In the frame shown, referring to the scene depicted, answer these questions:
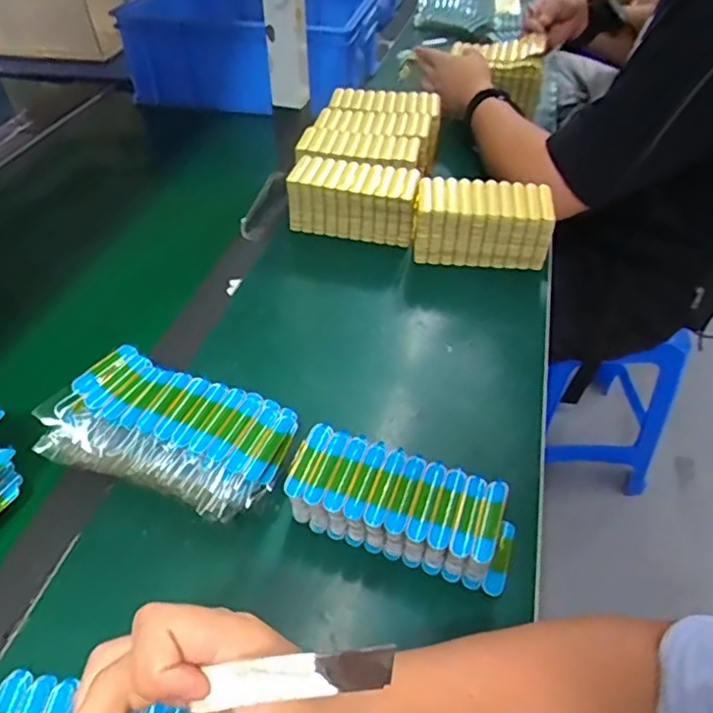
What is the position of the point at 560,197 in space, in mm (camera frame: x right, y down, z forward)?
(271, -211, 796)

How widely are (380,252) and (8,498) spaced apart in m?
0.483

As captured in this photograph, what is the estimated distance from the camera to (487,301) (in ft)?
2.351

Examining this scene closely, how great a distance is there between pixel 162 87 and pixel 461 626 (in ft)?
3.268

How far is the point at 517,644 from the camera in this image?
355 mm

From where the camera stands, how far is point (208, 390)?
480mm

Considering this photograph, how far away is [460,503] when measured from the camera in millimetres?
437

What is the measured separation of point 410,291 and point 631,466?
954 mm

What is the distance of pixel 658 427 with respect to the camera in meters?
1.395

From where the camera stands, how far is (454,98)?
3.268 feet

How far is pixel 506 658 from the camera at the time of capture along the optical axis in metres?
0.341

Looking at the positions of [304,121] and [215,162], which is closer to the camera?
[304,121]

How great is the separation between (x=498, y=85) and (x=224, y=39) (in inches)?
17.41

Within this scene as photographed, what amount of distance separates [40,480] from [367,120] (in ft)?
2.011

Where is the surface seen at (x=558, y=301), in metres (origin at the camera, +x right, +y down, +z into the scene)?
(0.361, -0.097, 1.070)

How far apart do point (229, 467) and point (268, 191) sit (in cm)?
49.6

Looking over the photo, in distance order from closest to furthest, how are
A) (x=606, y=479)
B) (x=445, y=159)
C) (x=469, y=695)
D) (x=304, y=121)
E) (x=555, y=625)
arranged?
(x=469, y=695)
(x=555, y=625)
(x=304, y=121)
(x=445, y=159)
(x=606, y=479)

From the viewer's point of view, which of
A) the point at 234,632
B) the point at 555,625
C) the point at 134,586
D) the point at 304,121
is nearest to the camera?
the point at 234,632

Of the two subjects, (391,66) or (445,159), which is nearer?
(445,159)

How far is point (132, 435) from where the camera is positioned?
17.68 inches

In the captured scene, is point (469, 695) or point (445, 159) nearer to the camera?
point (469, 695)

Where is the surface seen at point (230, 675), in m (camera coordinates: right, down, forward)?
(-0.049, 0.124, 0.234)

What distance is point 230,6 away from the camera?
1.156 meters
